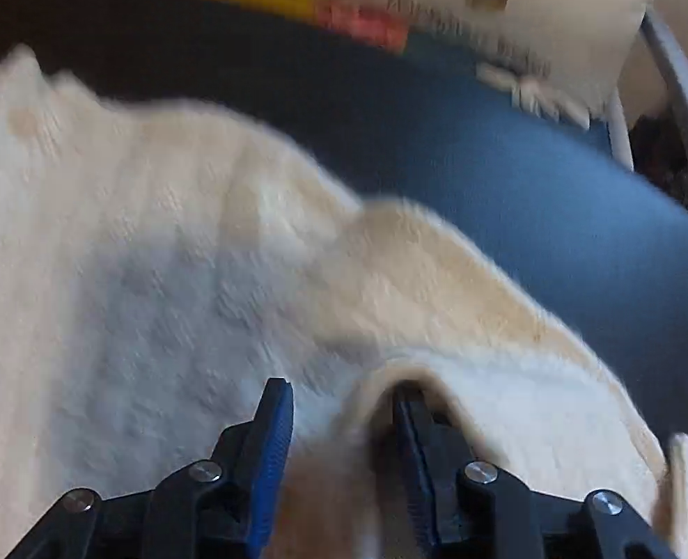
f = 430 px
* **the spot at pixel [640, 362] camera depth (centimeters):** 21
* **the spot at pixel [263, 426] observed depth (centimeters):** 9
* **sensor-to-spot at pixel [583, 214] distance (centimeters):** 25
* **lens-to-spot at pixel [486, 326] distance (centimeters):** 15
* **the spot at pixel [230, 287] z distance from camera (centimeters):** 16
* **distance camera to the spot at pixel [292, 72] (centimeters):** 26
* **the spot at pixel [653, 381] distance from viewpoint (centimeters):** 21
* **distance between the spot at pixel [230, 287] and the spot at pixel [263, 426] (centimeters):** 7
